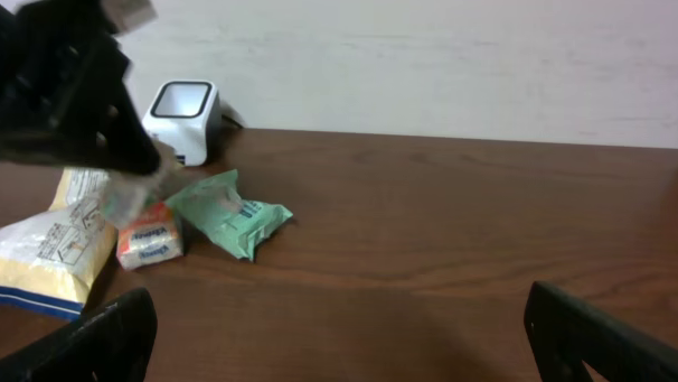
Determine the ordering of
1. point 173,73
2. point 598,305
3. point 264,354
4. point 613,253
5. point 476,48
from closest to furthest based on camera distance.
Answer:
1. point 264,354
2. point 598,305
3. point 613,253
4. point 476,48
5. point 173,73

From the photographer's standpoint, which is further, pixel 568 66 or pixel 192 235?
pixel 568 66

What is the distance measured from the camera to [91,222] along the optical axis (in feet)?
1.010

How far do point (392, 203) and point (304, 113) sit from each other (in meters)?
0.247

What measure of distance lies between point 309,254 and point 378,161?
0.707 feet

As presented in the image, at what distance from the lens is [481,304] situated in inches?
12.13

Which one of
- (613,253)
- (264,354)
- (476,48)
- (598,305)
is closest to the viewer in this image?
(264,354)

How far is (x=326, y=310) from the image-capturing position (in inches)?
11.70

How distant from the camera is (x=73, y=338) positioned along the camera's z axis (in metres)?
0.068

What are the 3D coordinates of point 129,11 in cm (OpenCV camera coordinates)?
(-13.5, -11.5, 22.8)

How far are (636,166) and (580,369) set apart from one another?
0.599 metres

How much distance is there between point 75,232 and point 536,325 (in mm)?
335

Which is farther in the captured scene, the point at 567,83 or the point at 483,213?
the point at 567,83

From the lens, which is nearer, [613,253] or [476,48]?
[613,253]

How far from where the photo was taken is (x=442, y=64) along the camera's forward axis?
54.3cm

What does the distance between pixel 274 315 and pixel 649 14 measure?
619 millimetres

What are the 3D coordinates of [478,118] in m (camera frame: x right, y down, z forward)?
(0.224, -0.117, 0.584)

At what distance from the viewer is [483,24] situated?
51.1cm

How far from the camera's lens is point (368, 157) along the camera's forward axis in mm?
535

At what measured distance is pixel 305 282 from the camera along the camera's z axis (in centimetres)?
32.2

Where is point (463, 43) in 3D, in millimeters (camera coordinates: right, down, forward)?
(181, -215, 526)

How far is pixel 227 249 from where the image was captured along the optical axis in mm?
337

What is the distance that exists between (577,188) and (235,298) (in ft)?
1.460
